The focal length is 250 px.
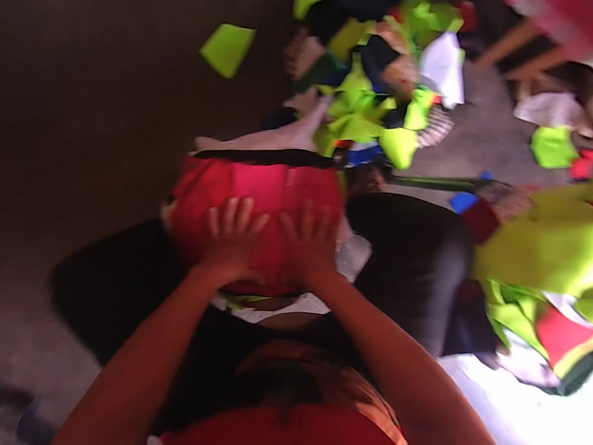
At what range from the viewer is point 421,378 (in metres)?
0.29

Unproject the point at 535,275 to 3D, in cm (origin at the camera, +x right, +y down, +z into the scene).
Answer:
(29.6, 6.6, 31.2)

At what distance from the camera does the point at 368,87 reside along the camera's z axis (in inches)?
23.27

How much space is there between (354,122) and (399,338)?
19.80 inches

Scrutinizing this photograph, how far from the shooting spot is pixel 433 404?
0.883 feet

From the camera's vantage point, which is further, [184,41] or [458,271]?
[184,41]

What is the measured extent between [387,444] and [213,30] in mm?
920

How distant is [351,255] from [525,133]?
0.71 meters

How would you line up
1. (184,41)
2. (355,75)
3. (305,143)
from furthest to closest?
(184,41) > (355,75) > (305,143)

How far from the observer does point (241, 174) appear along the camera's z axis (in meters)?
0.45

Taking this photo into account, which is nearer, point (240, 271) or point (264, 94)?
point (240, 271)

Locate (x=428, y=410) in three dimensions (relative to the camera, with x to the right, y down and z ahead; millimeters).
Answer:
(142, 202, 271)

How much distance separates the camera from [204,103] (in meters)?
0.73

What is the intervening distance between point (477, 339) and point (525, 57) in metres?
0.79

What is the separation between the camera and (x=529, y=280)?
31.3 centimetres

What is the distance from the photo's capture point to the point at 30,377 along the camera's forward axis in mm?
765

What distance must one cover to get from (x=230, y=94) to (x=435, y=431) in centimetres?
84.2

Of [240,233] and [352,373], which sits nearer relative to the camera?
[352,373]

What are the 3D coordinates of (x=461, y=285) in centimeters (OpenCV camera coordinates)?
(22.8, 8.7, 34.8)

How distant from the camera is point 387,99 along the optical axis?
0.62 meters

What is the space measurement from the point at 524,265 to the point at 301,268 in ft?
1.01

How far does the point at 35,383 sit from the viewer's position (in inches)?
29.61

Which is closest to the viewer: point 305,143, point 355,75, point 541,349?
point 541,349
